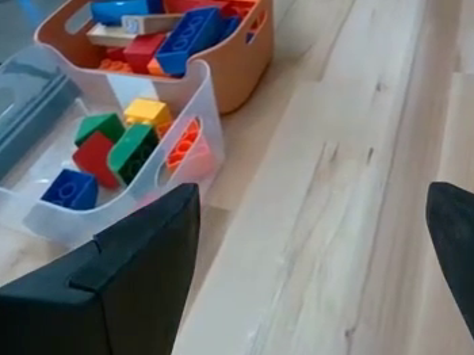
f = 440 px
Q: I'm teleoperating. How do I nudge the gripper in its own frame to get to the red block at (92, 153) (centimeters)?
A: 15.3cm left, 8.1cm down and 22.1cm forward
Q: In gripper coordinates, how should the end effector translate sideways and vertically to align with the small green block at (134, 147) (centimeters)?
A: 11.5cm left and 7.1cm down
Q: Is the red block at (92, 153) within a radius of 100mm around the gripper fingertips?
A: no
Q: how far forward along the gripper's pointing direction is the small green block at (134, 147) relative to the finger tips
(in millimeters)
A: roughly 210mm
